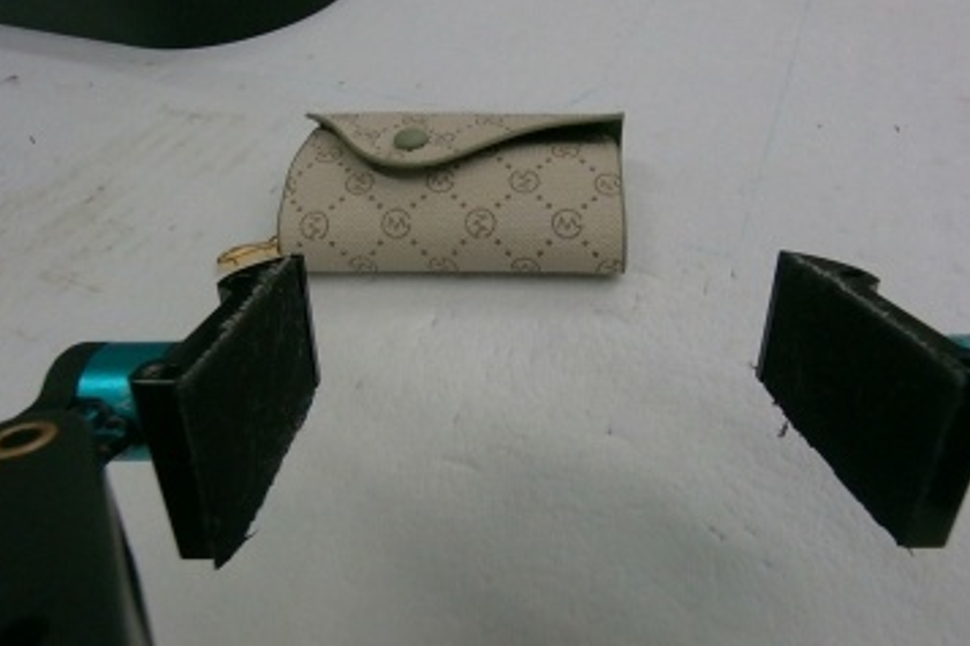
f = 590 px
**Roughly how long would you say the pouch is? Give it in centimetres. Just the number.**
9.9

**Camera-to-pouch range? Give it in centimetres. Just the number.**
16.7

